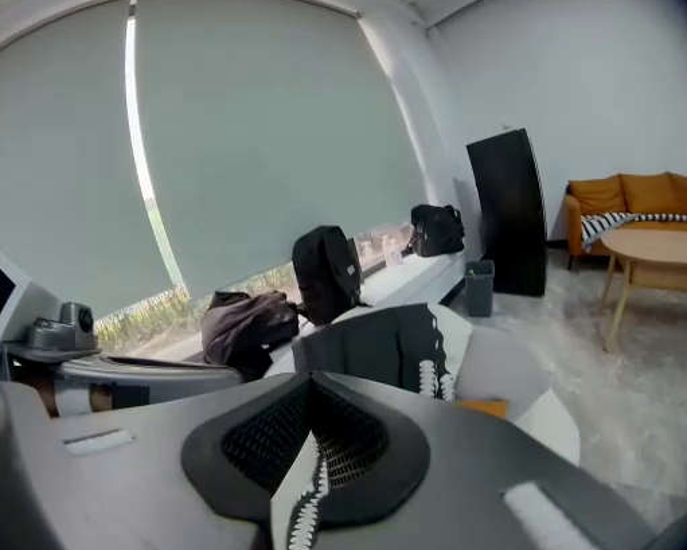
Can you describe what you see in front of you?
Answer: A room with covered windows, several bags along the windowsill, a tall black object beside a small bin, and a sofa and wooden table on the right, with grey and black gripper parts in the foreground.
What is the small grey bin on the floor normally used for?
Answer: Holding rubbish
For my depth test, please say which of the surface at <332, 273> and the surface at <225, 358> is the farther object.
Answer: the surface at <332, 273>
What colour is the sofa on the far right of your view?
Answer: Orange-brown
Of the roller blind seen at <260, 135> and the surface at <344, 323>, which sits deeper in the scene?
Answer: the roller blind seen at <260, 135>
